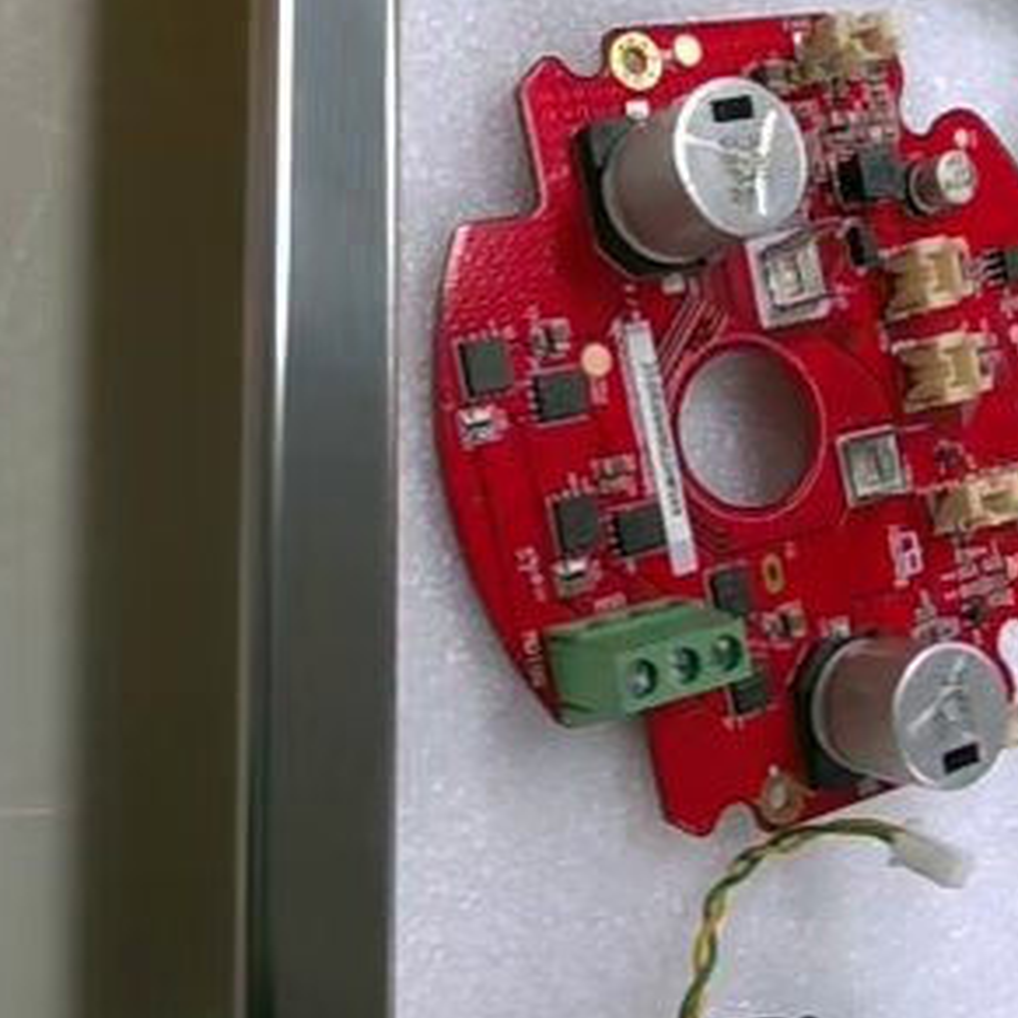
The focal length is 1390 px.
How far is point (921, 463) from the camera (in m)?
0.178
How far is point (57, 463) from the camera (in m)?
0.126
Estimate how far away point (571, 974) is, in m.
0.157
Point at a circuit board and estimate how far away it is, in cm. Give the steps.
Position in the image: (949, 397)
Endpoints: (731, 22), (803, 817)
Size in the image = √((803 − 731)² + (817 − 22)²) = 798 px
Physical size ≈ 9.7 cm
Distance from the camera = focal length × physical size ÷ size in the image = 1390 × 9.7 ÷ 798 = 16.9 cm
